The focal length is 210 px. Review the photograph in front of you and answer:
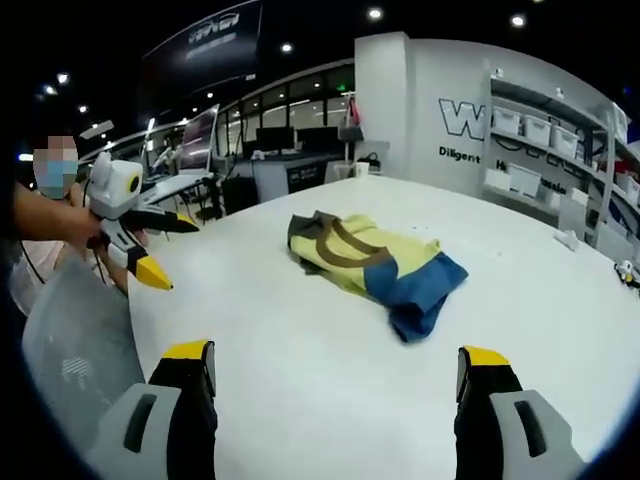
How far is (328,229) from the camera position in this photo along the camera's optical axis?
1.270 feet

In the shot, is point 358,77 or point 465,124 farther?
point 358,77

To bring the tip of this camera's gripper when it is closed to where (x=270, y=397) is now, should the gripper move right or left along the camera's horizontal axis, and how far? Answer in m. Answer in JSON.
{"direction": "left", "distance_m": 0.070}

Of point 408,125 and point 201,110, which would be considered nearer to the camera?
point 408,125

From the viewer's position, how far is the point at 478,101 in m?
1.536

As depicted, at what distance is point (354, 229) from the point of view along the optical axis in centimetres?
39.3

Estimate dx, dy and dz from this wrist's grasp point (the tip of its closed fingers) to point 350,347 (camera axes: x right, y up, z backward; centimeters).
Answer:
(1.0, -5.5, -9.1)

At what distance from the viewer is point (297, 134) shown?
344.6 centimetres

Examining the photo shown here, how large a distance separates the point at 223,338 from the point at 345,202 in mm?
552

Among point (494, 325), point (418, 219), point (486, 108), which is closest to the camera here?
point (494, 325)

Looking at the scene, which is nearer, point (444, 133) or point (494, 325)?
point (494, 325)

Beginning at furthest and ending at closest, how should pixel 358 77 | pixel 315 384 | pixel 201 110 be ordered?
pixel 201 110
pixel 358 77
pixel 315 384

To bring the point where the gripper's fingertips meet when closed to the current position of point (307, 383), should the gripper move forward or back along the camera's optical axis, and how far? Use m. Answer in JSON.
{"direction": "forward", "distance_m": 0.051}

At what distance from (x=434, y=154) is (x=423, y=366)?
8.664ft

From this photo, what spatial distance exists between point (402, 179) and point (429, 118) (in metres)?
0.892

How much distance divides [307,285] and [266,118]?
5134 millimetres

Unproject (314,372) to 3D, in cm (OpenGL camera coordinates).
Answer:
(-1.8, -12.6, -19.1)

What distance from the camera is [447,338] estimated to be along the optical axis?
0.709 feet

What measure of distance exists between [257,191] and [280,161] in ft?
1.885

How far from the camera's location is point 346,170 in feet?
7.705

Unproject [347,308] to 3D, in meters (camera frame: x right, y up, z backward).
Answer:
(0.021, -0.078, -0.273)

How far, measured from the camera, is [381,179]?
1.026 meters

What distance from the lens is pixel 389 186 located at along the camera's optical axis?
2.935 feet

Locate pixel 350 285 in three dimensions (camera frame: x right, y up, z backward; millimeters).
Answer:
(27, -52, -303)

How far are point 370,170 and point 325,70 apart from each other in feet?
8.391

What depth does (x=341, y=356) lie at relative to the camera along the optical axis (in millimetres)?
208

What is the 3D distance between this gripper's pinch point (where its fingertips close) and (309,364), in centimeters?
10.3
